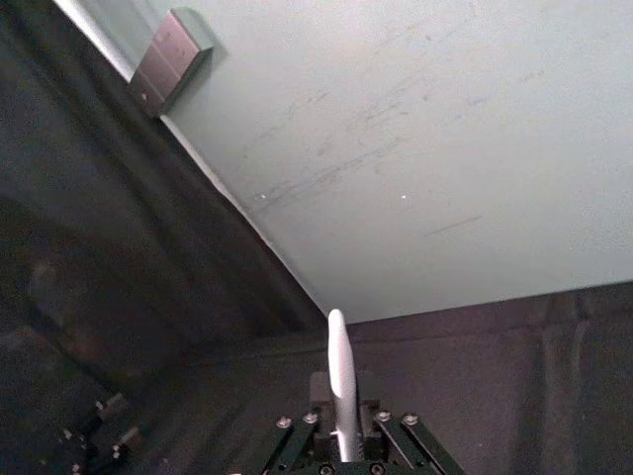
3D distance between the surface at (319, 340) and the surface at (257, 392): 11.4cm
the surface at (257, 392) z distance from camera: 54.9cm
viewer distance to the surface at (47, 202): 84.1cm
